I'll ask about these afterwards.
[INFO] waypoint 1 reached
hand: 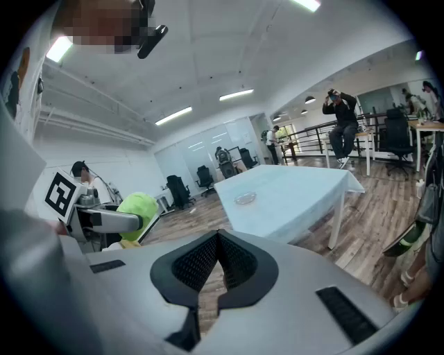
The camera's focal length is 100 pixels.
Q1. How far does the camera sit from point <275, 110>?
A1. 11.3 feet.

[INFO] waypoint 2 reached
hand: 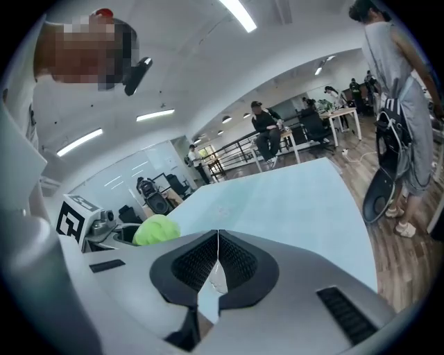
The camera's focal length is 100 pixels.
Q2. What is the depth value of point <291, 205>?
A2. 1.1 feet.

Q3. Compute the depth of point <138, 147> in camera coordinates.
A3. 9.6 feet.

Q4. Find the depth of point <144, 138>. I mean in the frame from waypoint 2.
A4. 10.1 feet.

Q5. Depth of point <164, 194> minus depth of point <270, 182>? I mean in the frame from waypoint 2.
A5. 6.3 feet.

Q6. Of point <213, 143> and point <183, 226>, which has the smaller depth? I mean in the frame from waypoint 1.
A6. Point <183, 226>.

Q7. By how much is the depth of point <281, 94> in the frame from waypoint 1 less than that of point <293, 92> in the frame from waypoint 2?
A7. 3.5 feet.

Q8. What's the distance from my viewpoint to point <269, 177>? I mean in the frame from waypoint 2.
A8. 2.0 feet.

